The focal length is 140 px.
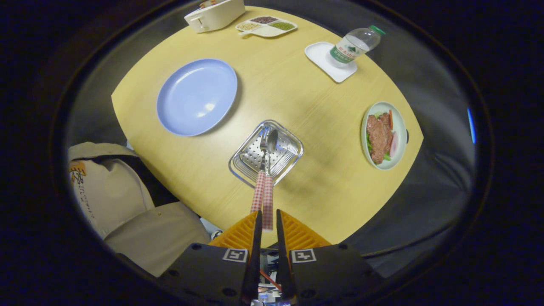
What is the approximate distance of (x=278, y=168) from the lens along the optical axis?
318mm

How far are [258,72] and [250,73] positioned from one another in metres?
0.02

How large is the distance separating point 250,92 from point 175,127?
20.1 cm

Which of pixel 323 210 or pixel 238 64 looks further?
pixel 323 210

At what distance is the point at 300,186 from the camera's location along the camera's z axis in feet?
1.07

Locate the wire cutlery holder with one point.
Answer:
[289, 159]

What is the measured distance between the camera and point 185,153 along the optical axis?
0.29 meters

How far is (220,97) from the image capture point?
26.5 centimetres

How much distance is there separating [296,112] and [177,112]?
0.29 m

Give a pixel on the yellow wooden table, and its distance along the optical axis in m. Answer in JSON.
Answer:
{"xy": [297, 93], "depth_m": 0.283}

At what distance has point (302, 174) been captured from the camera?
0.32 m

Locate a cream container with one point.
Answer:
(214, 15)

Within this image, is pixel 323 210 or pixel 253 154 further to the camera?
pixel 323 210

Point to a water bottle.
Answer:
(355,46)

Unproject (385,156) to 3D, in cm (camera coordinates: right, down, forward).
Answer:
(29.9, -0.7, 29.2)

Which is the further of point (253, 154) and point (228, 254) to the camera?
point (253, 154)

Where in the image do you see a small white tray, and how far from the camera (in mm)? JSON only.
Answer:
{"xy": [322, 61], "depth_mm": 262}

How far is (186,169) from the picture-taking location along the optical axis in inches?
11.76

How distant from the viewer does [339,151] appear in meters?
0.32

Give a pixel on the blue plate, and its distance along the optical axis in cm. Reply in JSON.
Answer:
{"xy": [196, 96], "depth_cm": 25.9}

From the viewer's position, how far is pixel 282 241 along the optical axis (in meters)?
0.09

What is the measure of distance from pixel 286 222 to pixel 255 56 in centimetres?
39.3

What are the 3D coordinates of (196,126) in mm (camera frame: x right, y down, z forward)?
(-178, -84, 270)
